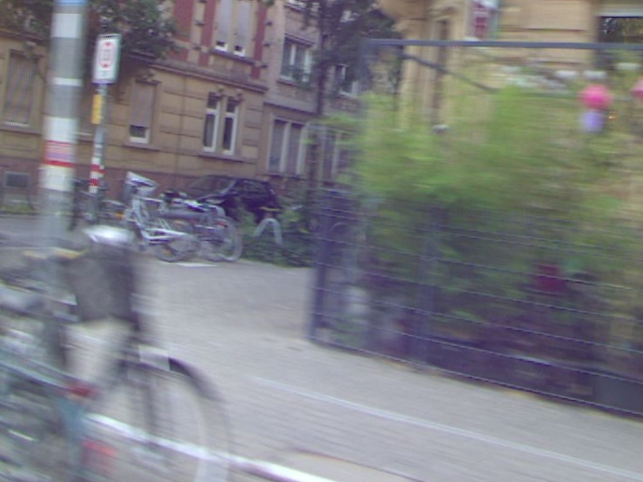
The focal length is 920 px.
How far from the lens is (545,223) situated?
7302 millimetres

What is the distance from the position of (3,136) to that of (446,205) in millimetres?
20847

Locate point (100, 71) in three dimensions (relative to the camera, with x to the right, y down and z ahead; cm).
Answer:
(-325, -240, 1335)

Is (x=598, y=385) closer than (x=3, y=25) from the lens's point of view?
Yes

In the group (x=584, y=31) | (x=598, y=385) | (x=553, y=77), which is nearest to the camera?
(x=598, y=385)

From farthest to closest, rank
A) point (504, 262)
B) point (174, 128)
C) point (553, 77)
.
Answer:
point (174, 128) > point (553, 77) > point (504, 262)

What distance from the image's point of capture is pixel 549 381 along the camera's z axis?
661cm

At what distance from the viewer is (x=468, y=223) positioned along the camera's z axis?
715cm

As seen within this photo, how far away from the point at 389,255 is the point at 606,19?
4771 millimetres

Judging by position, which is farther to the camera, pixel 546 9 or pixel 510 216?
pixel 546 9

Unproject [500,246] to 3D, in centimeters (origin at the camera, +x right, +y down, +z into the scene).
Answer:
(135, 3, 695)

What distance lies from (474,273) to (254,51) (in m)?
27.1

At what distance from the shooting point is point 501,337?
6905mm

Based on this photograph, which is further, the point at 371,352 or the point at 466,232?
the point at 371,352

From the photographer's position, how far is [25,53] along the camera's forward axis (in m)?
21.5

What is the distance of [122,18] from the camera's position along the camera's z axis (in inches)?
890

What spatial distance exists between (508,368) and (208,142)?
87.0 feet

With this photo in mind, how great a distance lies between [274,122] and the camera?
3482 centimetres

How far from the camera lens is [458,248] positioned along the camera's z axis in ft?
23.4

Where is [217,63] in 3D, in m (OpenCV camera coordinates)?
(-3.62, -5.96, 31.64)

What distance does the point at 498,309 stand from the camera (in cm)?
699

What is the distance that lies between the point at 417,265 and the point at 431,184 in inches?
30.9

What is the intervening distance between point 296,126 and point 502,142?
29.5m
